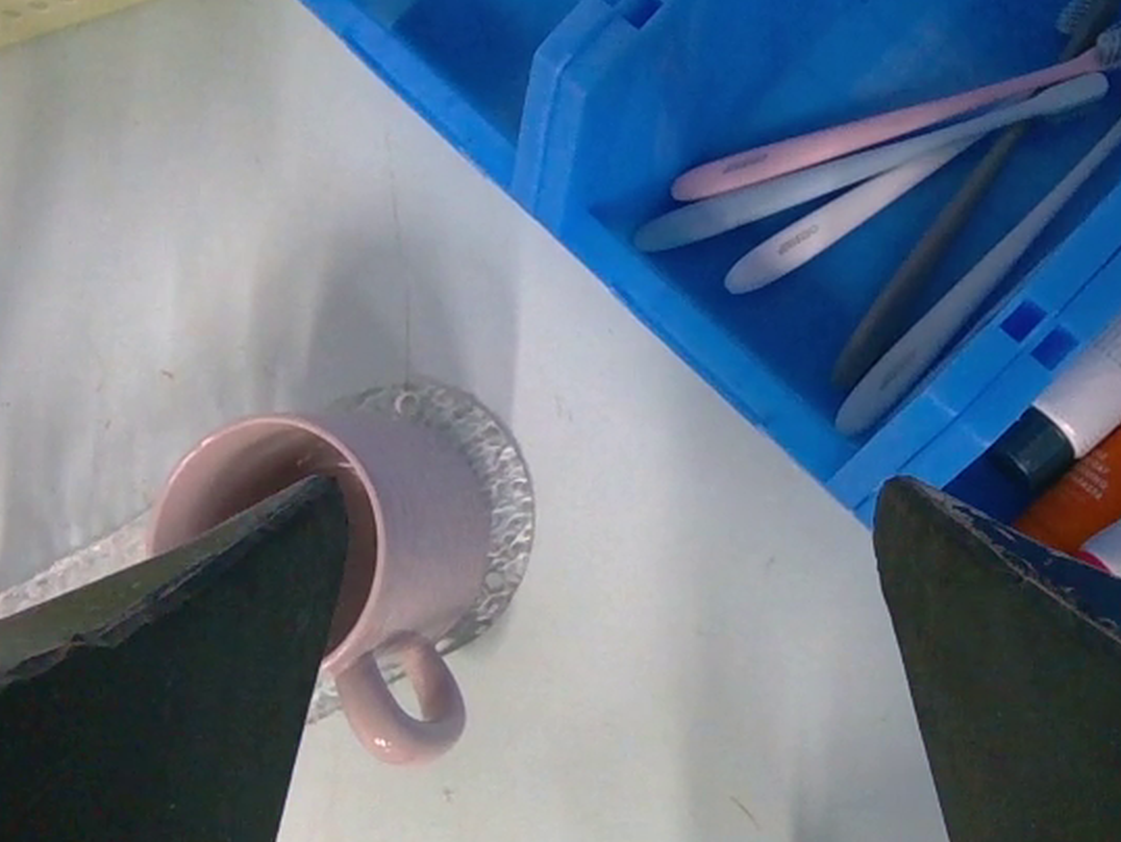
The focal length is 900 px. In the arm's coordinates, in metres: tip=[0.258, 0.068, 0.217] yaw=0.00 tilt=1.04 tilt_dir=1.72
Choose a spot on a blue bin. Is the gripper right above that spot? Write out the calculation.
Blue bin: at (719, 355)
Going straight down, the gripper lands at: (736, 505)
Offset right in the image ~ 0.001 m
Offset up in the image ~ 0.050 m
Image right, in the arm's axes = (cos(yaw), sin(yaw)) = (cos(0.00), sin(0.00)) = (1.000, 0.000)
Image up, in the arm's axes = (-sin(yaw), cos(yaw)) = (0.000, 1.000)
Move = offset right * image right + offset up * image up = 0.001 * (1.000, 0.000) + 0.050 * (0.000, 1.000) = (0.001, 0.050) m
New position = tip + move = (0.258, 0.068) + (0.001, 0.050) = (0.259, 0.118) m
Length of the move = sqrt(0.001**2 + 0.050**2) = 0.050 m
Lined up (within 0.02 m)? 0.050 >= 0.02, so no
